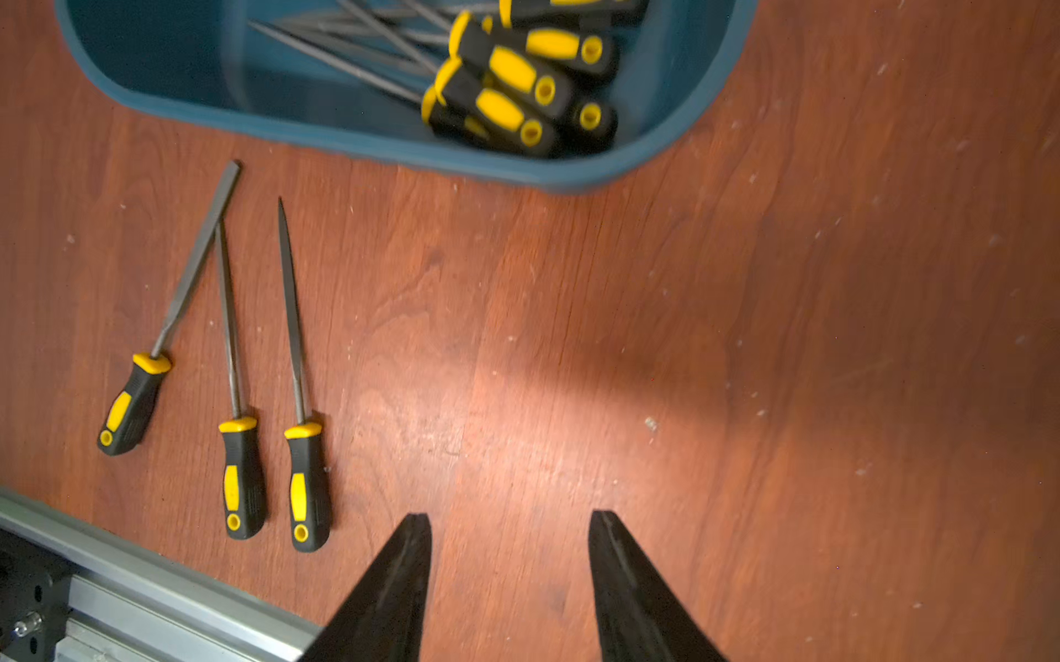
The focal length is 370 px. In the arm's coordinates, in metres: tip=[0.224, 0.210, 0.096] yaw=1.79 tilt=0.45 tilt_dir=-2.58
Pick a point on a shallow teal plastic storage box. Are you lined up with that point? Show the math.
Shallow teal plastic storage box: pixel (174, 58)
Going straight down, the gripper lands at: (546, 429)
Offset right in the picture ≈ -0.171 m
Offset up in the picture ≈ 0.162 m
Picture right, in the arm's axes = (cos(yaw), sin(yaw)) = (cos(1.79), sin(1.79)) = (-0.217, 0.976)
Picture up, in the arm's axes = (-sin(yaw), cos(yaw)) = (-0.976, -0.217)
Move = offset right × picture right + offset up × picture up = -0.171 × (-0.217, 0.976) + 0.162 × (-0.976, -0.217) = (-0.121, -0.202) m
Target = tip + move = (0.224, 0.210) + (-0.121, -0.202) = (0.103, 0.008) m
Distance to move = √((-0.121)² + (-0.202)²) = 0.235 m
Lined up (within 0.02 m)? 0.235 ≥ 0.02, so no
